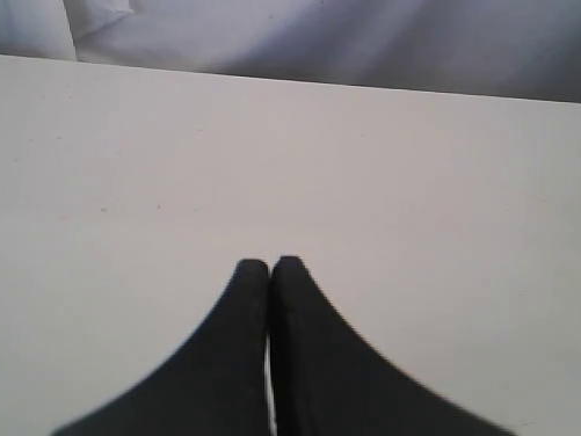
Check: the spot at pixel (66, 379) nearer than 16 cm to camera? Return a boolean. False
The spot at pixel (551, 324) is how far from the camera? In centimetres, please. 39.2 cm.
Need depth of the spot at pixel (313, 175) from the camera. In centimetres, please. 51.1 cm.
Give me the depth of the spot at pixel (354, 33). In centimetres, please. 81.7 cm.
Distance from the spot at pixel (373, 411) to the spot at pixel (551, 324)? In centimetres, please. 36.7 cm.
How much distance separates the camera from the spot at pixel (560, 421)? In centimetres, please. 33.4 cm.
